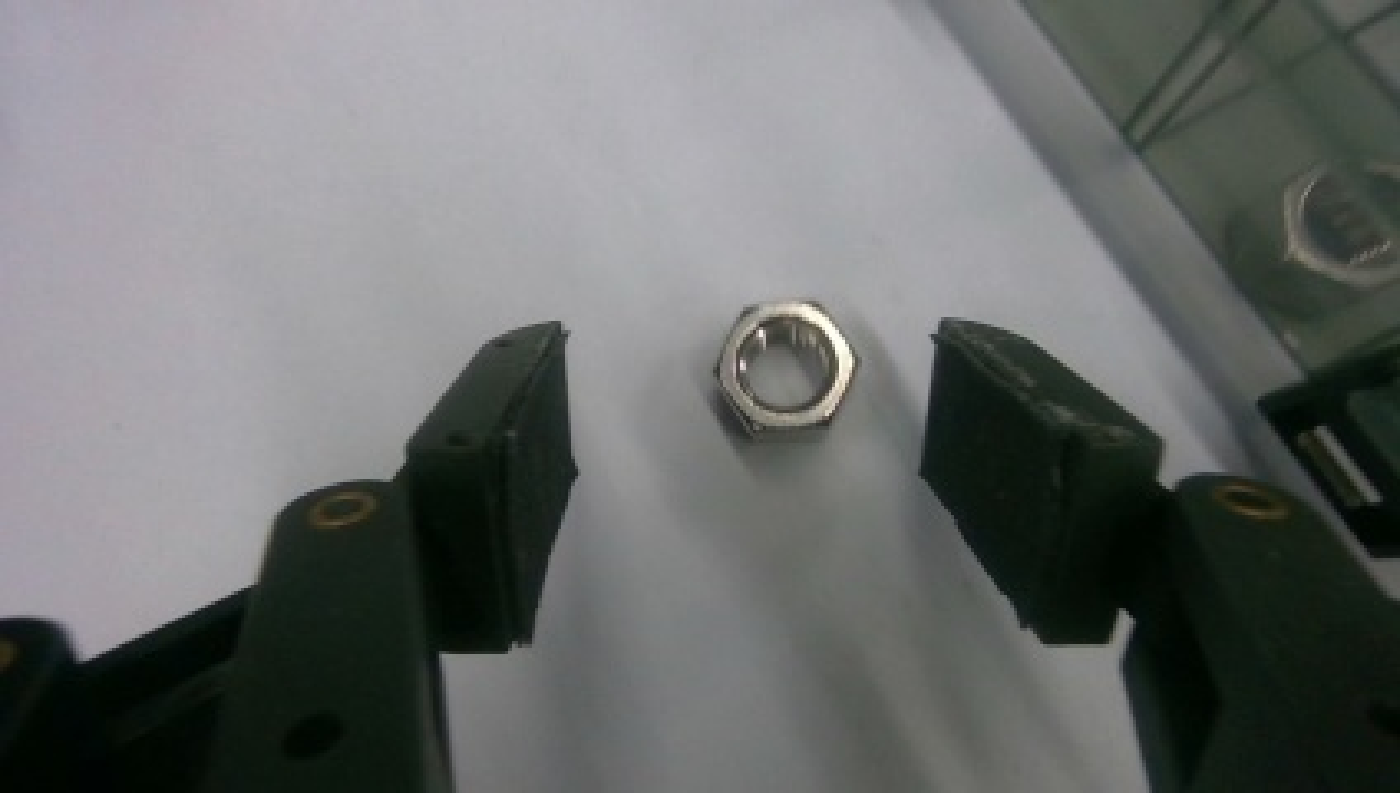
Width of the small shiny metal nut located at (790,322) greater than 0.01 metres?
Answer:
yes
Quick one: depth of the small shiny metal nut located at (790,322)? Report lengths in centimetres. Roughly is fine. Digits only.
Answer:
12
